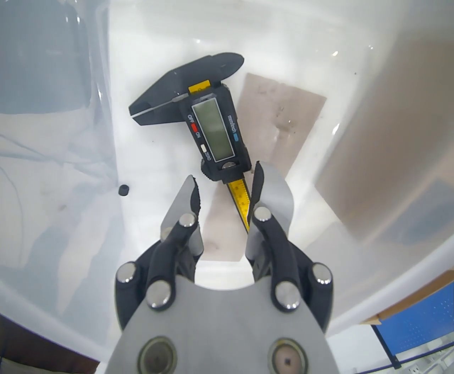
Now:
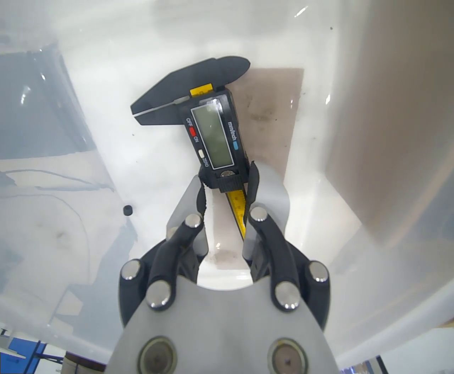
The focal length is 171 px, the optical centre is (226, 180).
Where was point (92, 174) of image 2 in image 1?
[98, 145]
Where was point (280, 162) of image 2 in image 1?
[285, 168]
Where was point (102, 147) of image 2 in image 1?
[121, 118]
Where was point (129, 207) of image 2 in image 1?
[126, 186]
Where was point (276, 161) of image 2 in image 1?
[282, 166]
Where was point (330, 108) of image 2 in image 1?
[334, 133]
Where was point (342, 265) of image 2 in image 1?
hidden
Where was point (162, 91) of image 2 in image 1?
moved
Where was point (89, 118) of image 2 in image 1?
[117, 85]
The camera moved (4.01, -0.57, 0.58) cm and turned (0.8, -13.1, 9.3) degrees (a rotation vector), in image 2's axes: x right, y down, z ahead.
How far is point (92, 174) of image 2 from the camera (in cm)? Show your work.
Match in image 1: (98, 145)
Lens distortion: too large to triangulate
Depth: about 12.8 cm
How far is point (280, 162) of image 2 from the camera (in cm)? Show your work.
Match in image 1: (285, 168)
Lens distortion: small
With the camera's turn undone = (285, 168) rotated by (-0.8, 13.1, -9.3) degrees = (330, 155)
Disparity in x = 330 - 280 = 50 px
Pixels from centre = 330 - 226 = 104 px
Depth = (focal length * move right - pixels from centre * move ahead) / disparity = (171 * 4.01 - 104 * 0.58) / 50 = (685.71 - 60.32) / 50 = 625.39 / 50 = 12.5 cm
